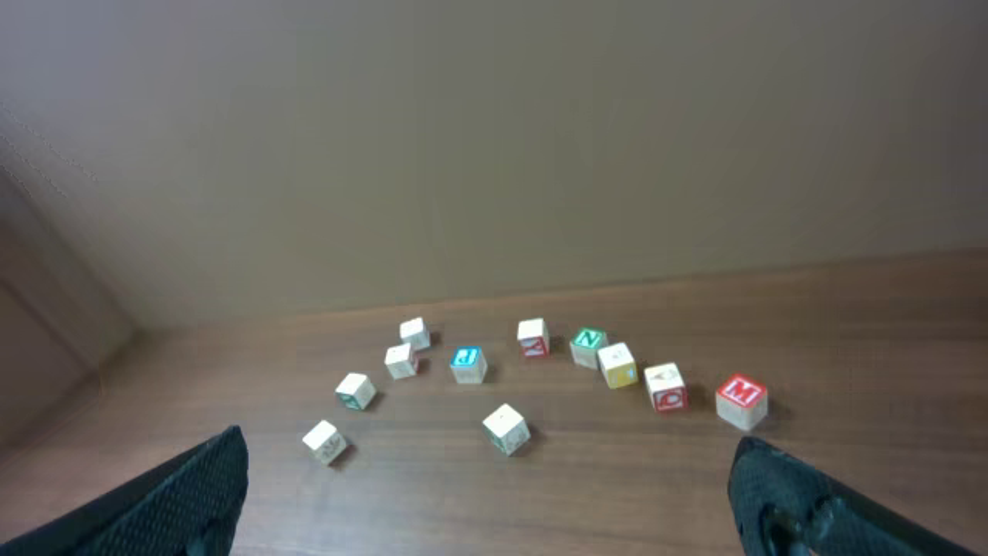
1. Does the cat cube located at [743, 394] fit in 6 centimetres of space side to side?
yes
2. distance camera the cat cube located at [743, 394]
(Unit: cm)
Roughly 42.5 centimetres from the viewpoint.
